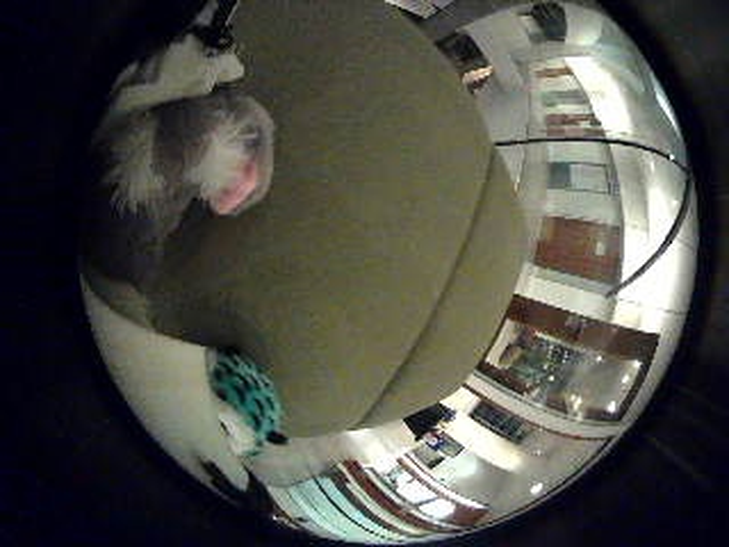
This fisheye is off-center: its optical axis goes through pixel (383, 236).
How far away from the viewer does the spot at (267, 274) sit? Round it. Looks like 12 cm.
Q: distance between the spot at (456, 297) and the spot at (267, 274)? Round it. About 30 cm apart.
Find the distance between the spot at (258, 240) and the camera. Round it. 11 cm or so.
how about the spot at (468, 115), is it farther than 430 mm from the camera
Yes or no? No
